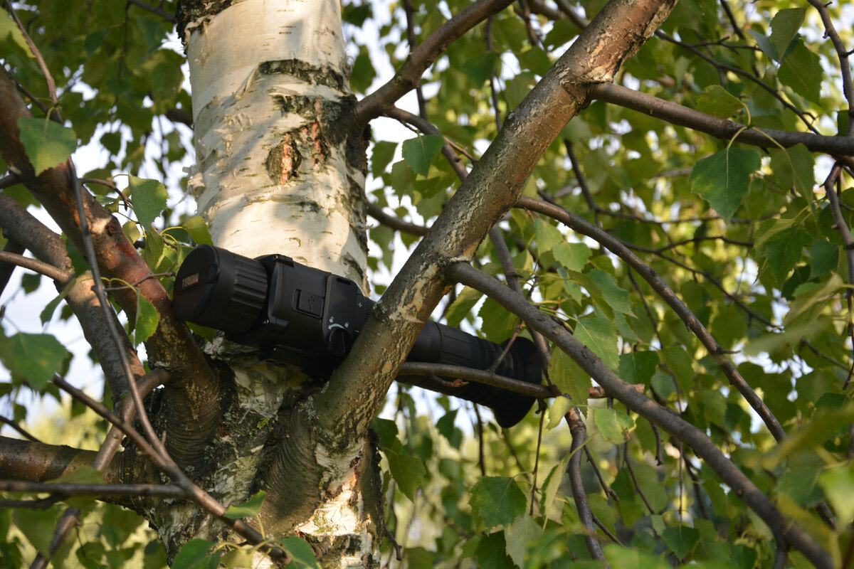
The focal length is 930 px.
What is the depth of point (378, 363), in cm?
81.0
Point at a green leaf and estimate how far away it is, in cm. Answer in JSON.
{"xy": [724, 178], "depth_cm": 88.4}
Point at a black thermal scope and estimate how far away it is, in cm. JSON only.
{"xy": [331, 324], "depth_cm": 85.7}
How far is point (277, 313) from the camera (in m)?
0.825
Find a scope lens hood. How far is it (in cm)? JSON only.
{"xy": [220, 289], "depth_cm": 79.6}
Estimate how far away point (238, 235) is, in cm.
94.9
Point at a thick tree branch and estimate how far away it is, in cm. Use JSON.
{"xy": [669, 299], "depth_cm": 86.6}
